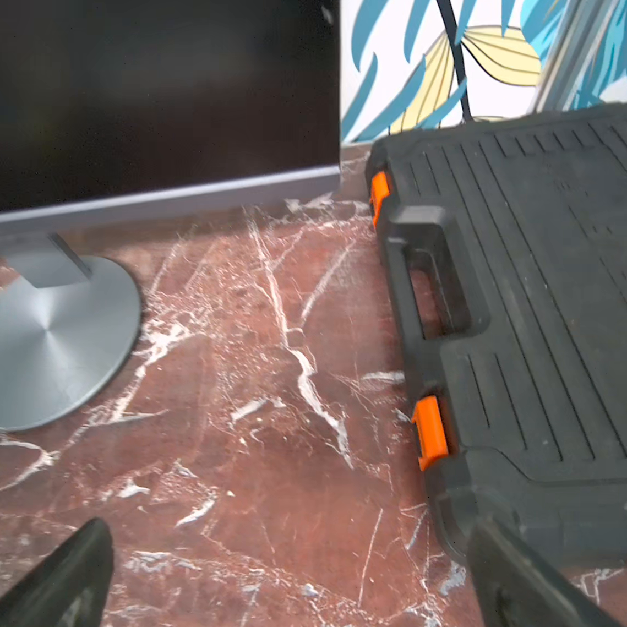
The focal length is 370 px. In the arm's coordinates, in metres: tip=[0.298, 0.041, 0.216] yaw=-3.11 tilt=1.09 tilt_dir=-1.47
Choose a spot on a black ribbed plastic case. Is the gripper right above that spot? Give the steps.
Black ribbed plastic case: at (598, 298)
Going straight down, the gripper lands at: (327, 583)
Gap right in the image ≈ 0.202 m
Gap up in the image ≈ 0.155 m
Image right, in the arm's axes = (cos(yaw), sin(yaw)) = (cos(-3.11), sin(-3.11)) = (-1.000, -0.032)
Image up, in the arm's axes = (-sin(yaw), cos(yaw)) = (0.032, -1.000)
Move = gap right * image right + gap up * image up = 0.202 * (-1.000, -0.032) + 0.155 * (0.032, -1.000) = (-0.197, -0.161) m
Goal = tip + move = (0.298, 0.041) + (-0.197, -0.161) = (0.101, -0.120) m
Length of the move = sqrt((-0.197)^2 + (-0.161)^2) = 0.254 m
Lined up (within 0.02 m)? 0.254 >= 0.02, so no
